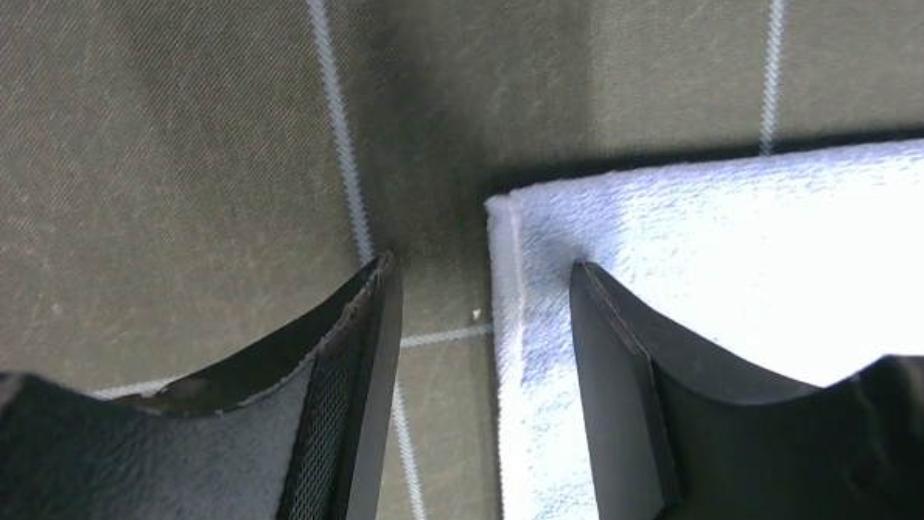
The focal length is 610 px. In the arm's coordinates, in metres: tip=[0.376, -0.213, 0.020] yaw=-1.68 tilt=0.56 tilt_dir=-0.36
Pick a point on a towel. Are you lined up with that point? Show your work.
Towel: at (817, 263)
Going straight down, the gripper lands at: (481, 262)
Error right in the image: about 0.092 m
Error up in the image: about -0.005 m
Image right, in the arm's axes = (cos(yaw), sin(yaw)) = (cos(-1.68), sin(-1.68)) = (-0.109, -0.994)
Image up, in the arm's axes = (-sin(yaw), cos(yaw)) = (0.994, -0.109)
Move = error right * image right + error up * image up = 0.092 * (-0.109, -0.994) + (-0.005) * (0.994, -0.109) = (-0.015, -0.091) m
New position = tip + move = (0.376, -0.213) + (-0.015, -0.091) = (0.361, -0.304) m
Distance to move = sqrt((-0.015)^2 + (-0.091)^2) = 0.092 m
Lined up (within 0.02 m)? 0.092 >= 0.02, so no
